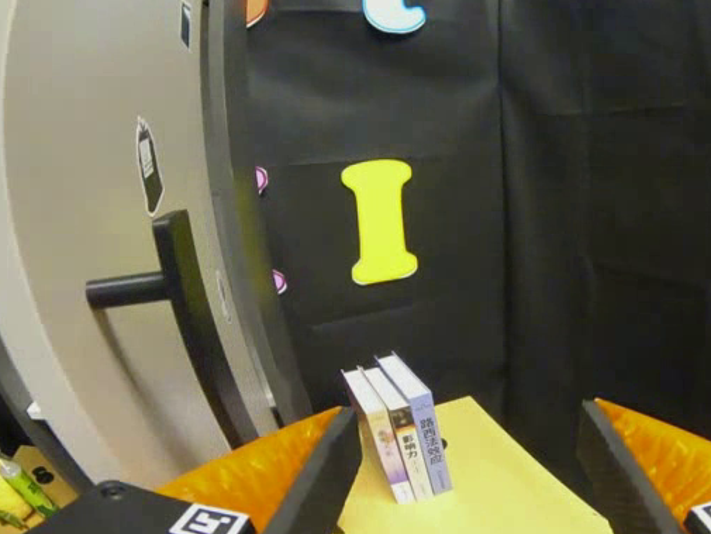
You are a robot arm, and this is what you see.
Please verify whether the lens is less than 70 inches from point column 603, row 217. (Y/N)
Y
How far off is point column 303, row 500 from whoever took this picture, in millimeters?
103 millimeters
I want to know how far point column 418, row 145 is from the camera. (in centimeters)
98.2 centimeters
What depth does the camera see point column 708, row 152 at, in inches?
20.9 inches
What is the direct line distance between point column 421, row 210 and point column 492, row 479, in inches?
26.1 inches
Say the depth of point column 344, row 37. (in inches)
34.8 inches
